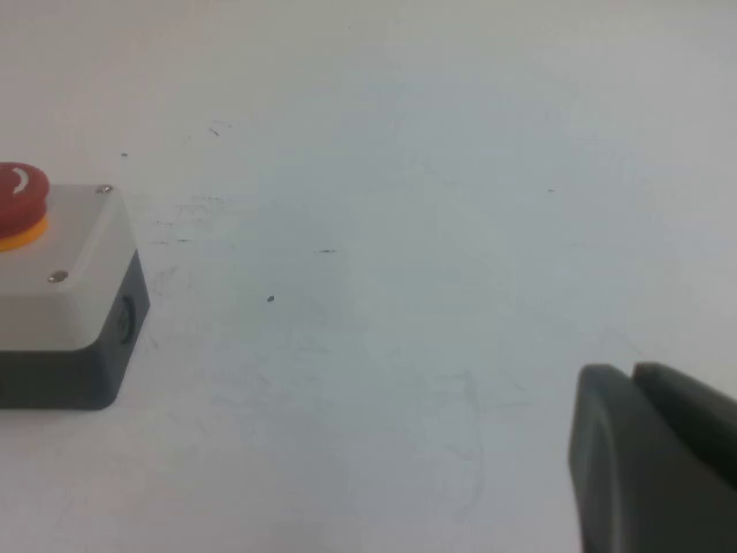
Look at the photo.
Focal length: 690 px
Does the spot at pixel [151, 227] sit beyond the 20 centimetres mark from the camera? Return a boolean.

true

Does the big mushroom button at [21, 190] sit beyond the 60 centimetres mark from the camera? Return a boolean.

false

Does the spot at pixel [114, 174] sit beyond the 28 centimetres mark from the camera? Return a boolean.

true

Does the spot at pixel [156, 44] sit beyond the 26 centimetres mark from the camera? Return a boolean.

true

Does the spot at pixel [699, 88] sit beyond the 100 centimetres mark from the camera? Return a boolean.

false

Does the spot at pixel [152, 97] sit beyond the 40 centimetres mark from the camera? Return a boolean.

true

